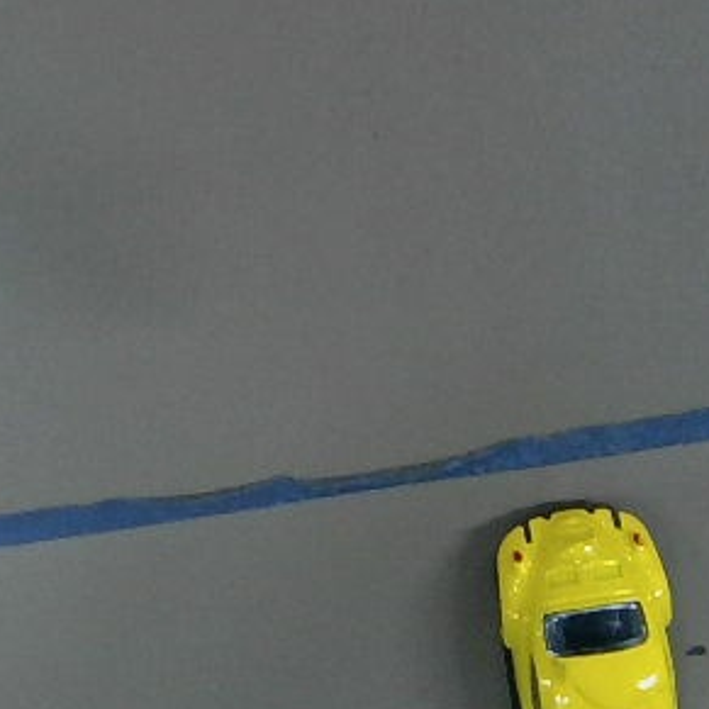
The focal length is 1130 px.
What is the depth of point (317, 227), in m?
0.30
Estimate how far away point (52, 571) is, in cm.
32.4
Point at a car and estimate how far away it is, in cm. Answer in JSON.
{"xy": [581, 573], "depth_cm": 30.1}
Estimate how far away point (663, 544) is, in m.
0.32
